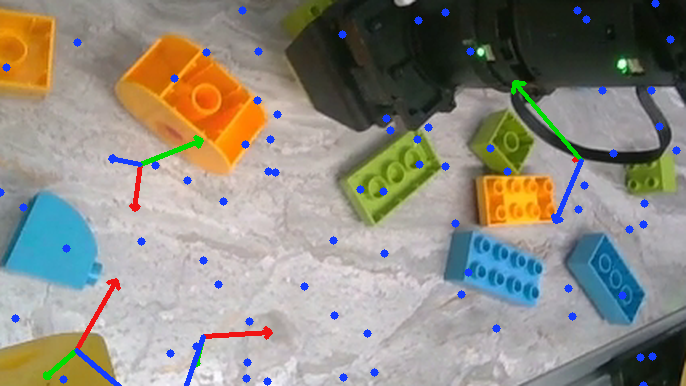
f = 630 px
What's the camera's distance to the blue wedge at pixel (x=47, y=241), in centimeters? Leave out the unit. 24
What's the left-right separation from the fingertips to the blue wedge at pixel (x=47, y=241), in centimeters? left: 13
